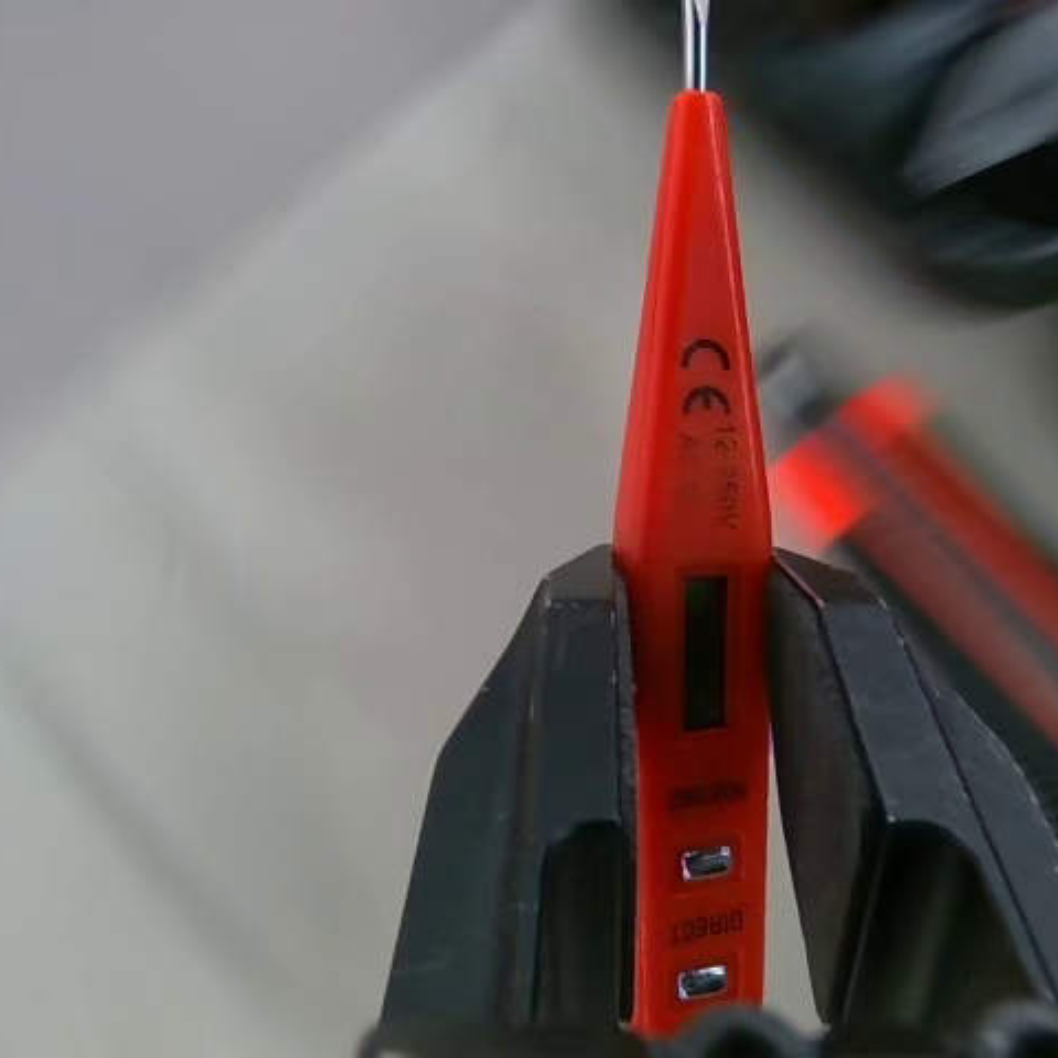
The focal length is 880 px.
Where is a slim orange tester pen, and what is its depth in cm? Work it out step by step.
Location: (691, 439)
Opposite edges: (616, 516), (768, 516)
Apparent size = 768 - 616 = 152 px
Real size: about 1.5 cm
Depth = focal length * real size / apparent size = 880 * 1.5 / 152 = 8.7 cm
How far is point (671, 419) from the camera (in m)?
0.085
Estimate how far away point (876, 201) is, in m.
0.161
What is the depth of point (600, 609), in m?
0.080
